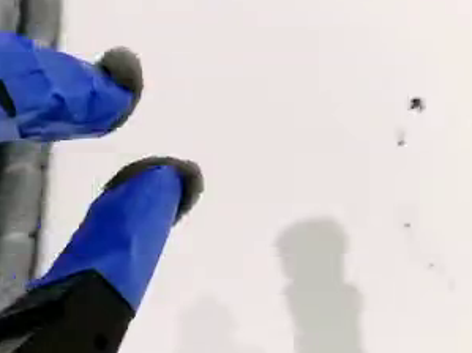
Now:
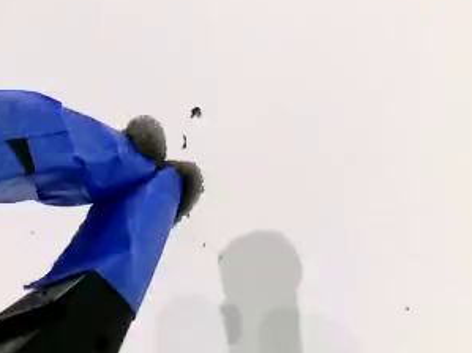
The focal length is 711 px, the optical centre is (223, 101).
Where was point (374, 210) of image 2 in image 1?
out of view
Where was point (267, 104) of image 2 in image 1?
out of view
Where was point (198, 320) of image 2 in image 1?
[442, 351]
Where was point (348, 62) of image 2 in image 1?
out of view
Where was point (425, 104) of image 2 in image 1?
out of view
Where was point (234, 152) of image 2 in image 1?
out of view
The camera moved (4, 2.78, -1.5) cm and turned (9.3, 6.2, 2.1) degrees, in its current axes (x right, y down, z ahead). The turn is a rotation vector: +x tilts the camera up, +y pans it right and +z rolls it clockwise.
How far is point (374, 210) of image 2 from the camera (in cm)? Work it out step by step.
In image 1: out of view, so can't triangulate
Estimated depth ≈ 14.8 cm
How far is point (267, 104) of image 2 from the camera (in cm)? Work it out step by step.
In image 1: out of view, so can't triangulate
Estimated depth ≈ 17.9 cm
